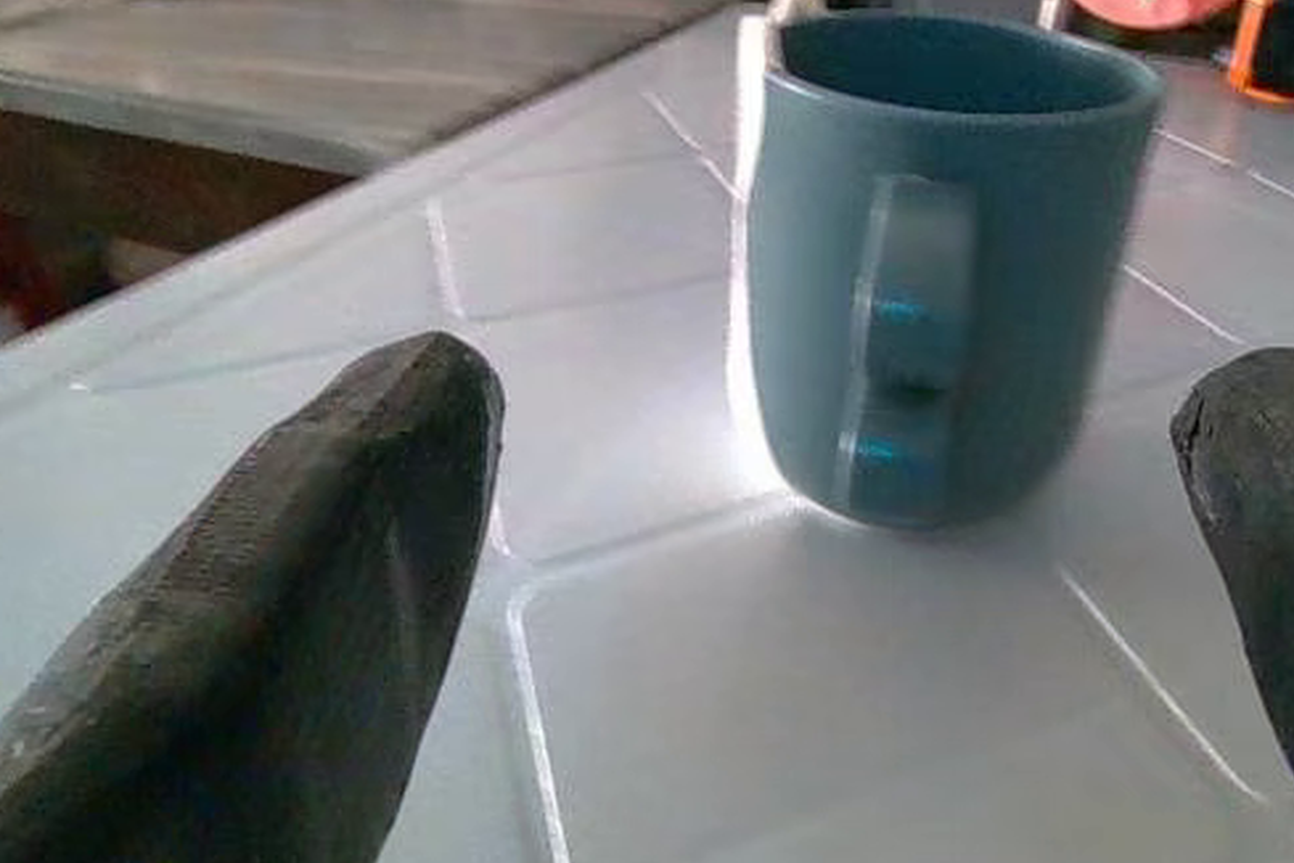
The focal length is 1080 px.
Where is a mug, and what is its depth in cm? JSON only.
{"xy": [943, 168], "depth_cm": 16.9}
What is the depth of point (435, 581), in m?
0.082
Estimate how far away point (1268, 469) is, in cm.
8.5
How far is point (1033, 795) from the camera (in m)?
0.159
